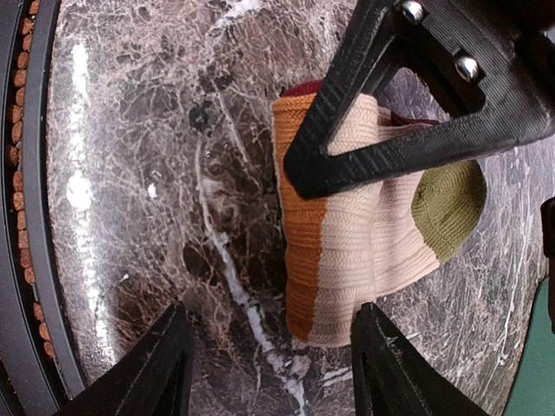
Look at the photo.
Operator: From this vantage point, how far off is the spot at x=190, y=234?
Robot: Roughly 110 mm
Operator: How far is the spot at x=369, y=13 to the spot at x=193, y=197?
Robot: Roughly 87 mm
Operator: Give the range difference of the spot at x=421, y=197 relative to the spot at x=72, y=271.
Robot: Roughly 34 mm
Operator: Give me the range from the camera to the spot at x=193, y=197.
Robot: Roughly 110 mm
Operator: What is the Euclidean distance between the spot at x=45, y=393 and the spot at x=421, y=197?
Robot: Roughly 195 mm
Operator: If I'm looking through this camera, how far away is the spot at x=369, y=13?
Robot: Roughly 67 mm
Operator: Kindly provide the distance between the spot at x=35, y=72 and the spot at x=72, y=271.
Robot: Roughly 80 mm
